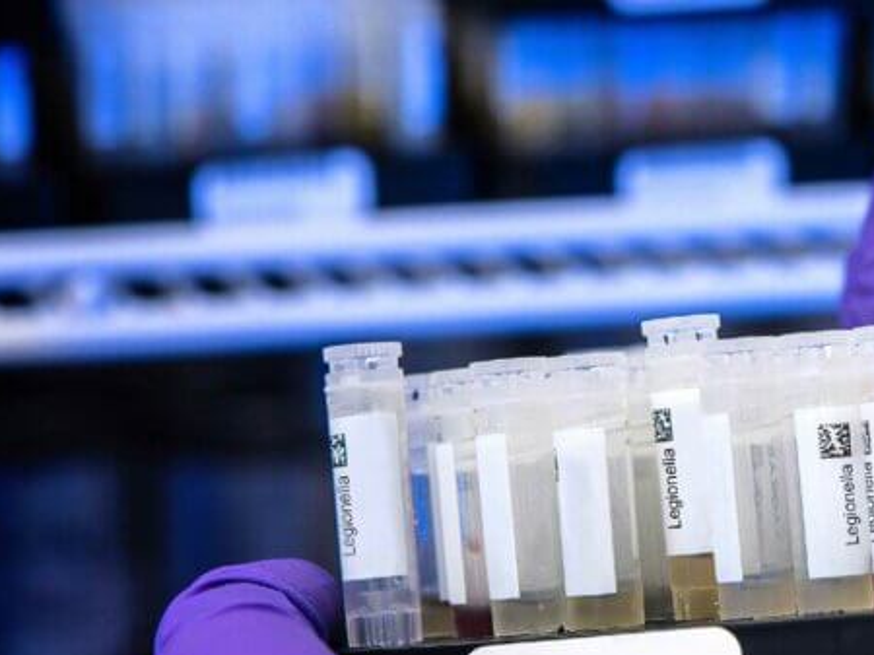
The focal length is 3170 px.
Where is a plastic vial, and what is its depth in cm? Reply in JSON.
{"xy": [369, 494], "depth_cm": 48.7}
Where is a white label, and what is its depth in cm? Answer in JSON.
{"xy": [284, 187], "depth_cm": 90.5}
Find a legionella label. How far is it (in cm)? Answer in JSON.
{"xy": [832, 492], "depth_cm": 47.7}
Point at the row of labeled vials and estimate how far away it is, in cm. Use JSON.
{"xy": [727, 477], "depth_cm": 48.2}
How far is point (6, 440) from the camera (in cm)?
90.0
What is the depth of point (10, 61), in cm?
91.7
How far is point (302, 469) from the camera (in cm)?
89.1
